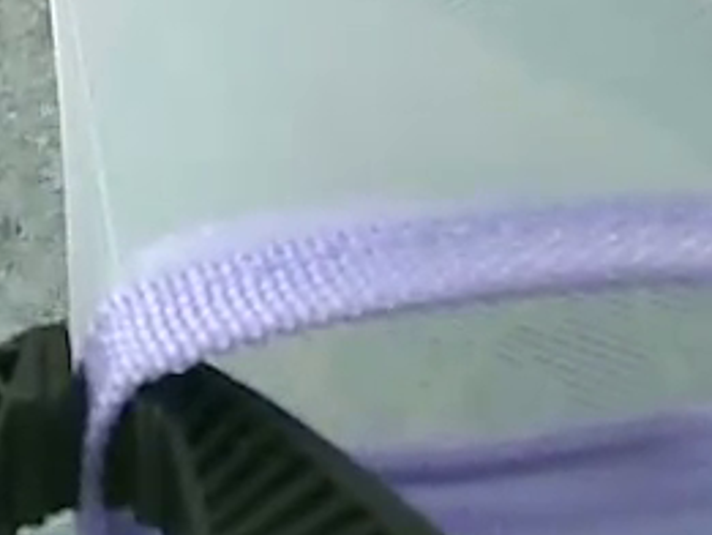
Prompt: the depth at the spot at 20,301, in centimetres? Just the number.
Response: 26.4

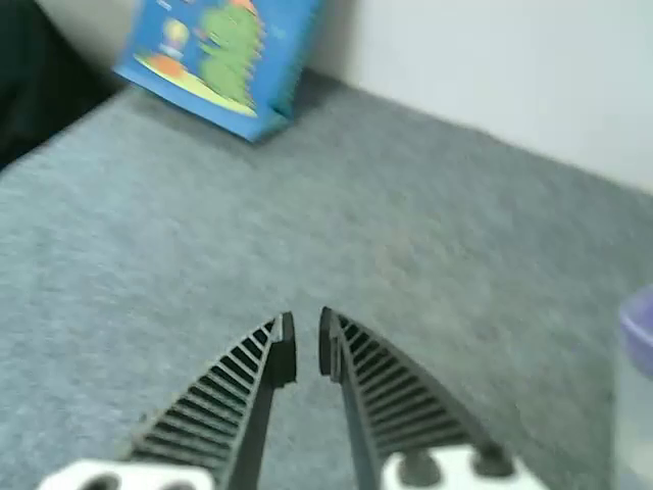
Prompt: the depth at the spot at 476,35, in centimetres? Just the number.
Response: 46.1

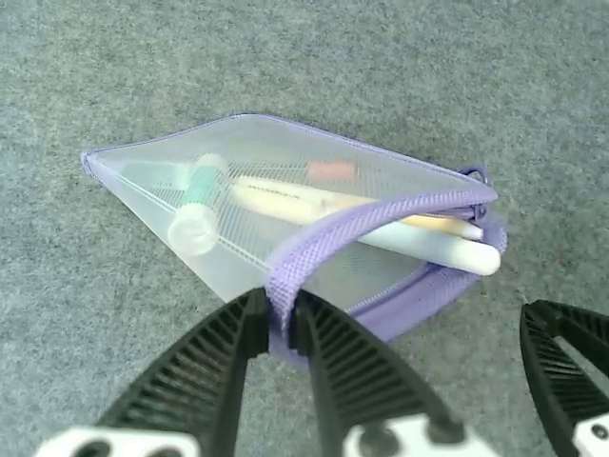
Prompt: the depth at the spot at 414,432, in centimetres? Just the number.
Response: 7.3

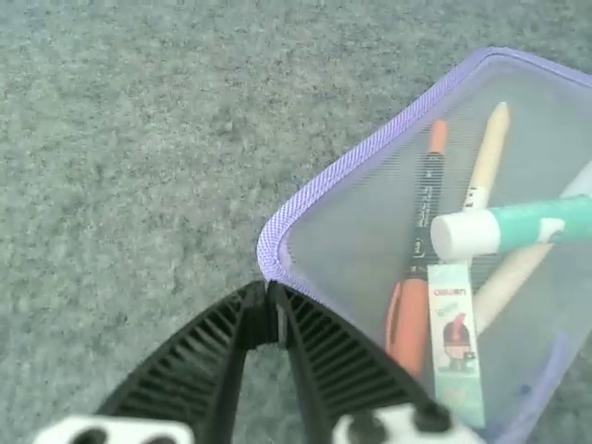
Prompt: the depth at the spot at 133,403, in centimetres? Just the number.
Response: 8.0

